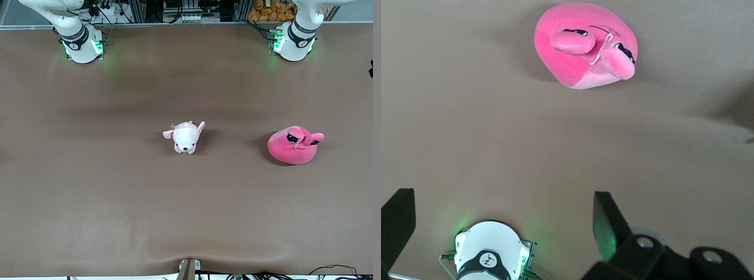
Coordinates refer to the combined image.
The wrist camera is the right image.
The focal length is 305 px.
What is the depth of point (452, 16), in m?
0.623
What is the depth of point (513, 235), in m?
0.734
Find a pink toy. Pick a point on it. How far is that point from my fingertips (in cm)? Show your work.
Where the fingertips would meet: pixel (504, 209), depth ≈ 16.4 cm
Pink toy: pixel (584, 56), depth ≈ 46.4 cm
Ahead = object depth − fingertip depth = 46.4 − 16.4 = 30.0 cm
Right of the fingertips ≈ 10.3 cm
Down from the fingertips ≈ -12.1 cm
Distance = √(ahead² + right² + down²) = √(30.0² + 10.3² + (-12.1)²) = 33.9 cm
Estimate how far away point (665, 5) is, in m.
0.583
